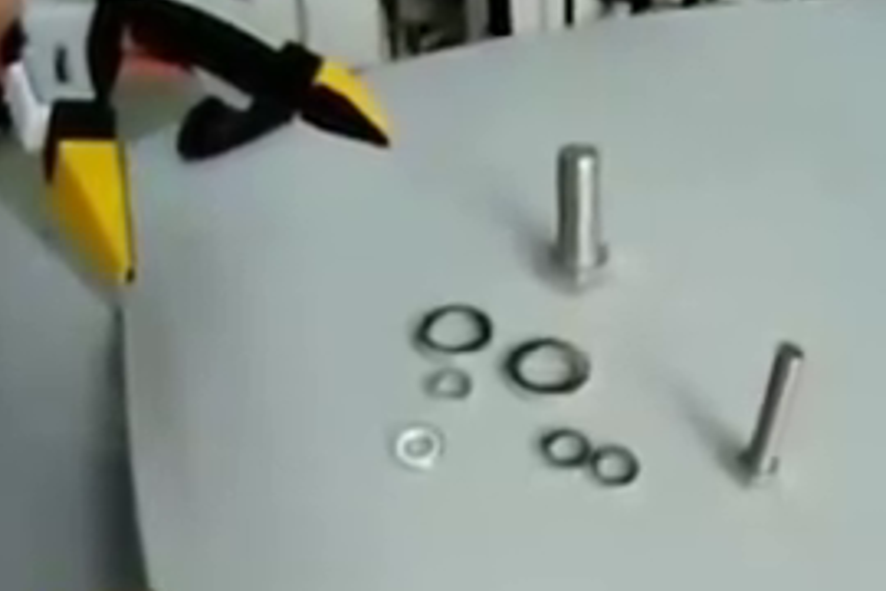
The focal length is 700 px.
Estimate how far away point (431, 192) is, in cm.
41.3
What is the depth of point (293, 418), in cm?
27.5
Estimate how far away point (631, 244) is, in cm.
36.0
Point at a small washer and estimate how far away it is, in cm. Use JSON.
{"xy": [546, 366], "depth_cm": 29.1}
